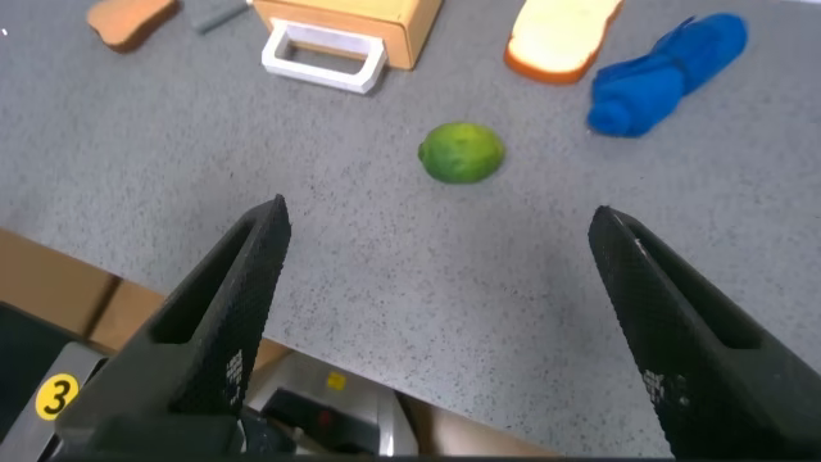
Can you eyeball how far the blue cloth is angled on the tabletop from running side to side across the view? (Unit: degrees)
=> 32°
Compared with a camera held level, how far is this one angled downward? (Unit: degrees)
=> 70°
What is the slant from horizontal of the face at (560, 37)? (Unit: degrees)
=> 0°
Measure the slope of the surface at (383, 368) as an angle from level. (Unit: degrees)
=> 0°
